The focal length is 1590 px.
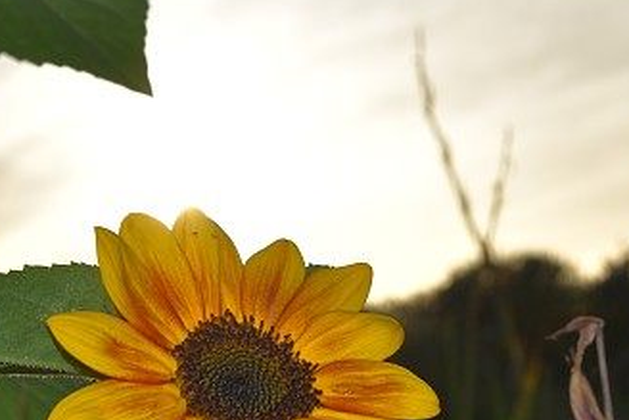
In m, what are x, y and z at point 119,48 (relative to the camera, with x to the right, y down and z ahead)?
(-0.14, -0.12, 1.19)

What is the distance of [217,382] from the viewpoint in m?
0.68

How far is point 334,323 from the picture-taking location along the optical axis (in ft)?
2.30

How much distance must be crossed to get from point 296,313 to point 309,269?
0.02m

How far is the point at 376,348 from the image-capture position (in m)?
0.70

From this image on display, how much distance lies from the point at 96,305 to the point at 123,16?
0.53 m

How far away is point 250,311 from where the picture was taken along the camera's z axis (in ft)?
2.31

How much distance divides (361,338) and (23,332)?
14 cm

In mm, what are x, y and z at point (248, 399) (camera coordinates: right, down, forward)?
(-28, 80, 670)

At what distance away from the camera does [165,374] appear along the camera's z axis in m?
0.69

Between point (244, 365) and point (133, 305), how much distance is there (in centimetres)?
5

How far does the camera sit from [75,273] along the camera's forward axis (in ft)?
2.33

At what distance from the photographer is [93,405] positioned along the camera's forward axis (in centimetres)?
67

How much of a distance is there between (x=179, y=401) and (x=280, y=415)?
47 millimetres

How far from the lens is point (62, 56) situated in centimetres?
119

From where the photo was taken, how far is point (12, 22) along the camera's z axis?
121cm

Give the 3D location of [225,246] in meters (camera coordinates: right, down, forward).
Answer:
(-0.04, 0.02, 0.70)

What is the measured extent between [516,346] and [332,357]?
171 centimetres
